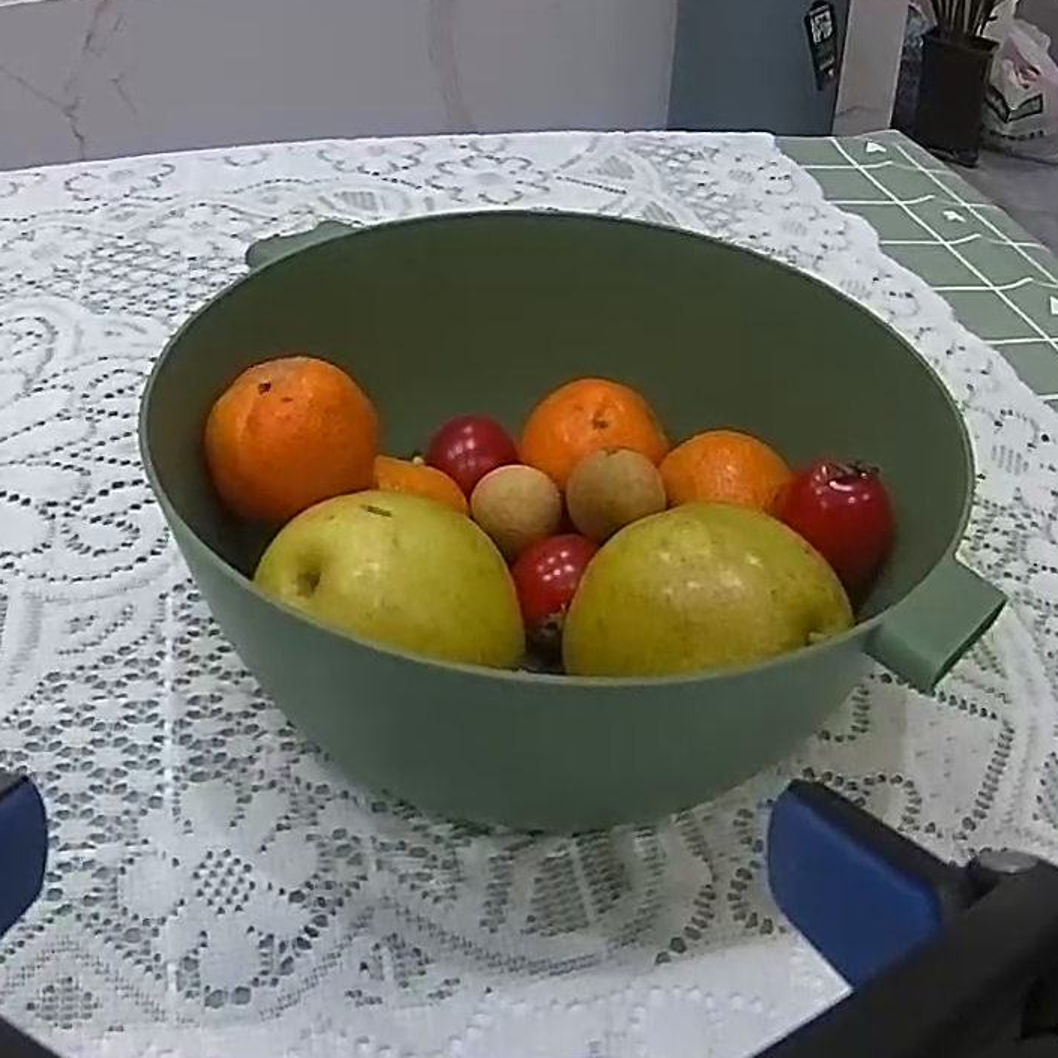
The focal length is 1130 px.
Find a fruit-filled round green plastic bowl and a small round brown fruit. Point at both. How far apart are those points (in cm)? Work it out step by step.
Fruit-filled round green plastic bowl: at (447, 312), depth ≈ 34.3 cm
Small round brown fruit: at (607, 482), depth ≈ 29.8 cm
Gap in the image plane ≈ 6.7 cm
Depth gap = 34.3 − 29.8 = 4.5 cm
Distance = √(gap in the image plane² + depth gap²) = √(6.7² + 4.5²) = 8.1 cm
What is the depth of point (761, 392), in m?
0.321
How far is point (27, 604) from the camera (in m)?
0.326
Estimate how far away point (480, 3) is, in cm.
153.4
